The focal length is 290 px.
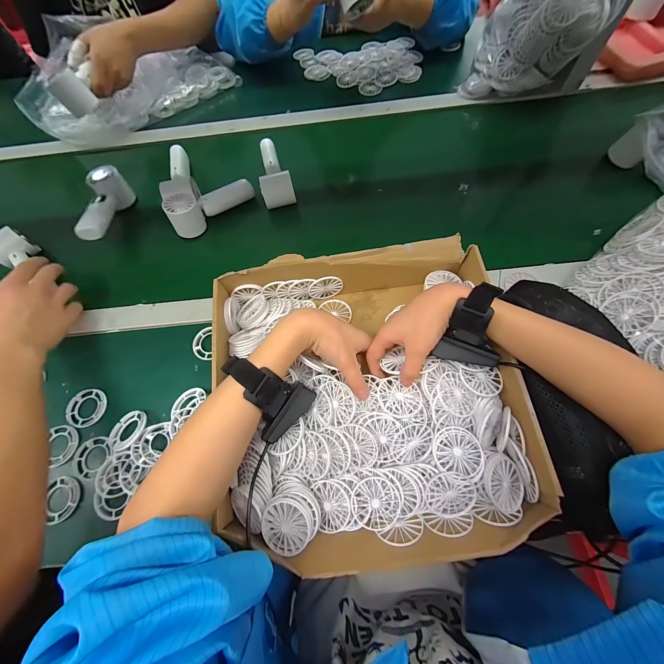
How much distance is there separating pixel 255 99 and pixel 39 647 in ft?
2.985

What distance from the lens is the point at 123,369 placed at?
45.5 centimetres

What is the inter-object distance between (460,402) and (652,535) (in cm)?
16.0

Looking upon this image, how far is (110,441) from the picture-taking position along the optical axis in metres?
0.379

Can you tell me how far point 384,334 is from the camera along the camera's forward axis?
0.336 metres

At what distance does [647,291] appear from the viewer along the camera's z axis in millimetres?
349

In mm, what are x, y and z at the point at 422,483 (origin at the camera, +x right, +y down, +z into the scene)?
(94, 158, 303)

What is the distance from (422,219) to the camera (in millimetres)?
920

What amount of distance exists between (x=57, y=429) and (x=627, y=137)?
3.223 feet

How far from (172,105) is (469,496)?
3.068 feet

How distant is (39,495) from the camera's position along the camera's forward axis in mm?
284

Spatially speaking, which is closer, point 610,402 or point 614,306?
point 610,402

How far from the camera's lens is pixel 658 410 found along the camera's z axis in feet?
0.800

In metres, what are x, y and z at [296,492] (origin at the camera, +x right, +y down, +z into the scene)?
(-0.037, 0.168, 0.304)

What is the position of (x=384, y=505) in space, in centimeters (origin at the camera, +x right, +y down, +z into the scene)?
(5.5, 18.2, 30.5)

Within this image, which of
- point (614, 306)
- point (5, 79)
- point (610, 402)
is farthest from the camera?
point (5, 79)

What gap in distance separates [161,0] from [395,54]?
570 millimetres

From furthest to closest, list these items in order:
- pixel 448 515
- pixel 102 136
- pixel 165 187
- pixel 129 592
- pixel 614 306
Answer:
1. pixel 102 136
2. pixel 165 187
3. pixel 614 306
4. pixel 448 515
5. pixel 129 592

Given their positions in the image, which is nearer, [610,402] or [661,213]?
[610,402]

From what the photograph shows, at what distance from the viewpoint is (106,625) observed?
6.23 inches

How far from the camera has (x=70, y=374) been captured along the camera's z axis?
0.430 meters

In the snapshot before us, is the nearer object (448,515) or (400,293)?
(448,515)

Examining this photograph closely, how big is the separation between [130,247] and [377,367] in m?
0.564
